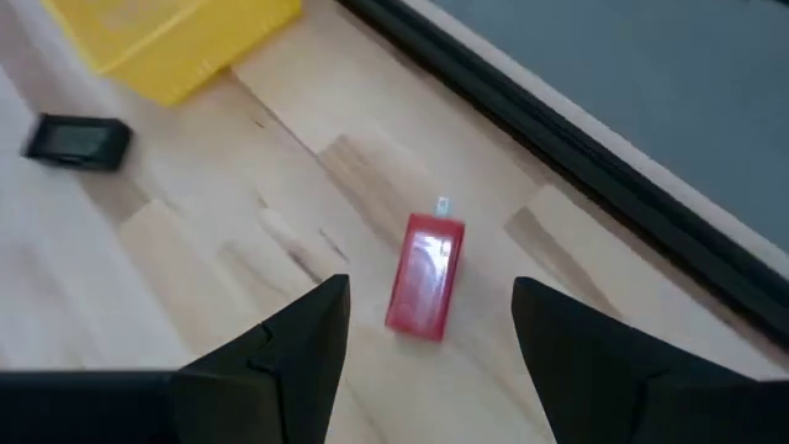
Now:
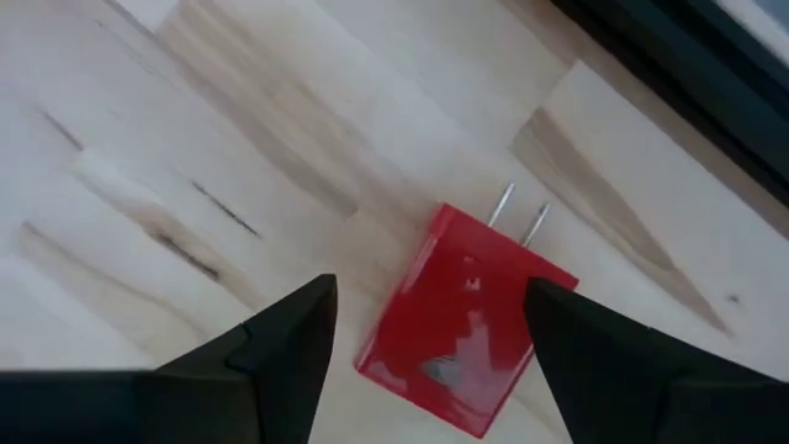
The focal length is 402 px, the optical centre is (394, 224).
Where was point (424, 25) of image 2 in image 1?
[457, 159]
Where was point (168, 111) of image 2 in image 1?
[314, 191]
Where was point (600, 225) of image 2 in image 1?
[561, 277]
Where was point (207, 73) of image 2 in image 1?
[338, 175]
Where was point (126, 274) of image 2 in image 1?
[270, 275]
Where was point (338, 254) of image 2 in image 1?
[393, 278]
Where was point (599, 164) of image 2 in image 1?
[560, 240]
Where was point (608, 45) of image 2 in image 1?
[563, 175]
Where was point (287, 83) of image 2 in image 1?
[379, 182]
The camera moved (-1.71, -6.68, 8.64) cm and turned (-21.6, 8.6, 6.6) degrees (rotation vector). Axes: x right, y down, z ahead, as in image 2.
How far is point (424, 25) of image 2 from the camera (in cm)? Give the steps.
Match in image 1: (457, 159)
Lens distortion: small
With the camera's turn undone = (457, 159) rotated by (21.6, -8.6, -6.6) degrees = (382, -18)
Shift in y = -18 - 25 = -43 px
Pixels from centre = -18 - 224 = -242 px
Depth = (focal length * move down - pixels from centre * move ahead) / shift = (402 * (-6.68) - (-242) * 8.64) / (-43) = (-2685.36 - (-2090.88)) / (-43) = -594.48 / (-43) = 13.8 cm
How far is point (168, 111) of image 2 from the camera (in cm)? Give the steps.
Match in image 1: (314, 191)
Lens distortion: small
With the camera's turn undone = (314, 191) rotated by (21.6, -8.6, -6.6) degrees = (222, 35)
Shift in y = 35 - 111 = -76 px
Pixels from centre = 35 - 224 = -189 px
Depth = (focal length * move down - pixels from centre * move ahead) / shift = (402 * (-6.68) - (-189) * 8.64) / (-76) = (-2685.36 - (-1632.96)) / (-76) = -1052.4 / (-76) = 13.8 cm
